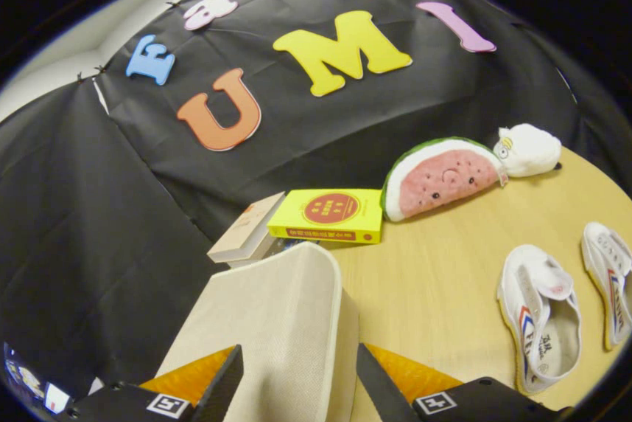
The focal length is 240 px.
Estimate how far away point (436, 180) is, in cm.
40.4
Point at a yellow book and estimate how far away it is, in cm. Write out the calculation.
Pixel: (331, 215)
Opposite edges: (272, 216), (381, 216)
Span in the image = 381 - 272 = 109 px
True span ≈ 25.1 cm
Distance from the camera = focal length × true span / span in the image = 240 × 25.1 / 109 = 55.3 cm
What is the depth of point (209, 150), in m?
0.759
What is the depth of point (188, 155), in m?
0.779
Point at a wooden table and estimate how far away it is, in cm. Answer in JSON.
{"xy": [438, 282], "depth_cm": 32.6}
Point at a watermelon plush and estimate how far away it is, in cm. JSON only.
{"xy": [442, 175], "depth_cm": 39.6}
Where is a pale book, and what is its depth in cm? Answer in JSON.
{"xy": [248, 230], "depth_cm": 59.6}
